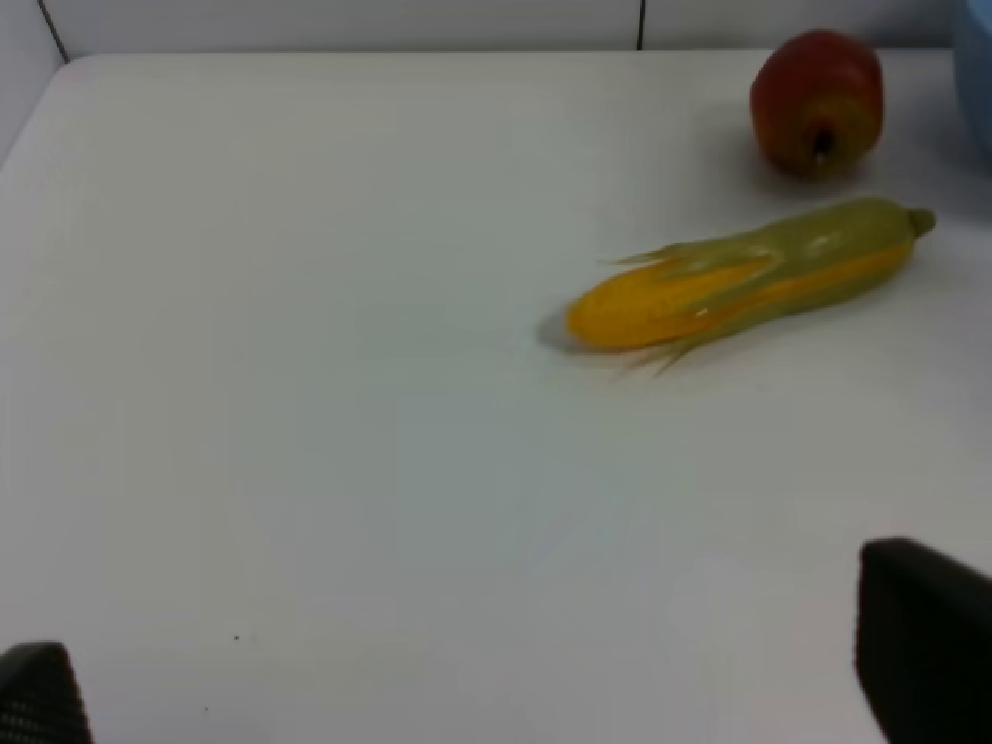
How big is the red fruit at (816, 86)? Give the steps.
Actual size ~ 7.2 cm
Edge pixels: (816, 31), (816, 177)
Apparent size = 177 - 31 = 146 px
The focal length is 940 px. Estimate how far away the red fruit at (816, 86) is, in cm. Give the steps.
Depth = focal length * actual size / apparent size = 940 * 7.2 / 146 = 46.4 cm
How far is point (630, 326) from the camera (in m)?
0.41
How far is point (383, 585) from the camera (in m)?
0.36
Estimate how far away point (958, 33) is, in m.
0.47
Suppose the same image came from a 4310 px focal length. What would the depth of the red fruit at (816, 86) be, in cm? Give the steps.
Depth = focal length * actual size / apparent size = 4310 * 7.2 / 146 = 212.5 cm
